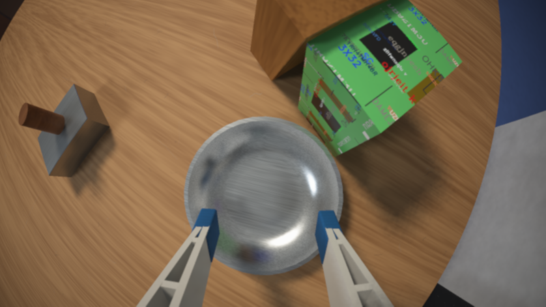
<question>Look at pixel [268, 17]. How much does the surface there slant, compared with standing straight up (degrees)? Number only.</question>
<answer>0</answer>
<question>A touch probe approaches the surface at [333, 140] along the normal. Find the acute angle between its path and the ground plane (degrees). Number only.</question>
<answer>0</answer>
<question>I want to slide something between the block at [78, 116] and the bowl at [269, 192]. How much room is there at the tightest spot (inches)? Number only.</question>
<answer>4.3</answer>
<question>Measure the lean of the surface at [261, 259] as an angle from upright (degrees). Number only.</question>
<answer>43</answer>
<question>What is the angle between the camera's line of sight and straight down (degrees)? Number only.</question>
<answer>8</answer>
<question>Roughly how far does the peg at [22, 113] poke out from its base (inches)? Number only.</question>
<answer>1.8</answer>
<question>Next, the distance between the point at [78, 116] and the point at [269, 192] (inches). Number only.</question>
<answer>7.3</answer>
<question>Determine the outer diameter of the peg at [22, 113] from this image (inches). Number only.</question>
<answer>0.8</answer>
